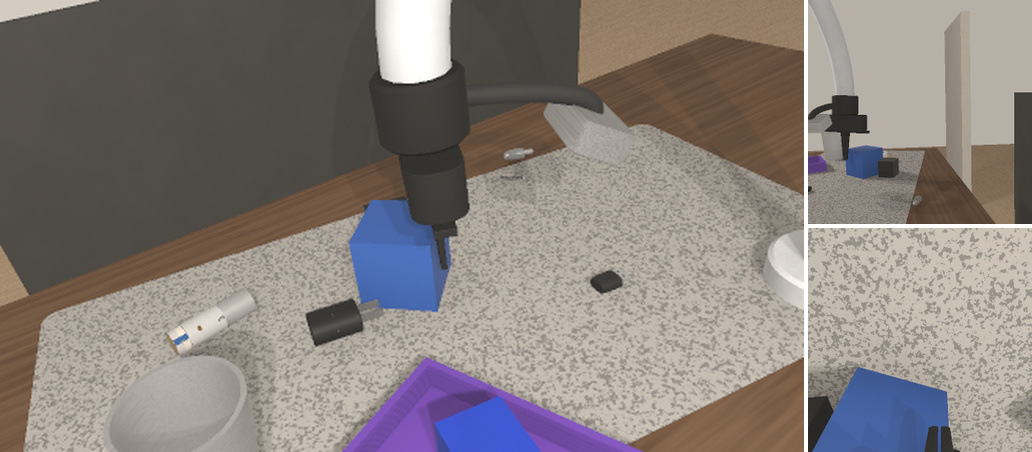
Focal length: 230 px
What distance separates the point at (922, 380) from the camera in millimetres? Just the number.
159
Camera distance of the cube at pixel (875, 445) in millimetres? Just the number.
114
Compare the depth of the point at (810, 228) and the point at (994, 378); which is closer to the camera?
point at (810, 228)
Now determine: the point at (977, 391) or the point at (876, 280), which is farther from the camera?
point at (977, 391)
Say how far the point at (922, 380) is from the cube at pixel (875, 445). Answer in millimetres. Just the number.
56
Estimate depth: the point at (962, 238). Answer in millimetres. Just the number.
113
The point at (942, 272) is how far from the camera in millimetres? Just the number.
123
